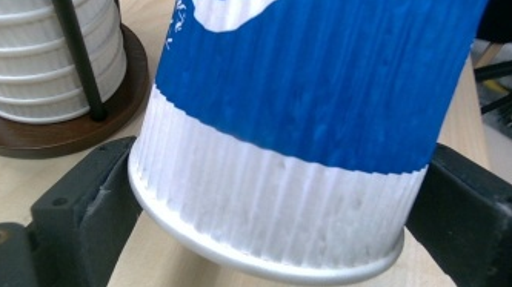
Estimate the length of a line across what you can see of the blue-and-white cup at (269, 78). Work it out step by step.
True span: about 5.4 cm
Endpoints: (164, 47), (440, 129)
Apparent span = sqrt((440 - 164)^2 + (129 - 47)^2) = 288 px
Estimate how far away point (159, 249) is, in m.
0.151
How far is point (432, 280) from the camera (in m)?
0.162
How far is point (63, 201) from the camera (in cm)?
6.6
